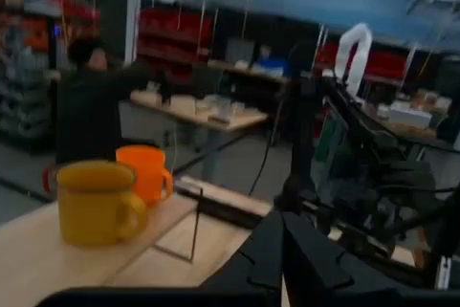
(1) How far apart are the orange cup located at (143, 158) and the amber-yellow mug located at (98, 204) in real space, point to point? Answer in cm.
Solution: ~16.1 cm.
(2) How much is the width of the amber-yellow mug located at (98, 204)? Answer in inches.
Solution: ~4.2 in.
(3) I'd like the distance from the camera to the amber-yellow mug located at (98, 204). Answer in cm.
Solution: ~41.8 cm.
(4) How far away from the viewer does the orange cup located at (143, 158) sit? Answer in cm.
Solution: ~56.2 cm.
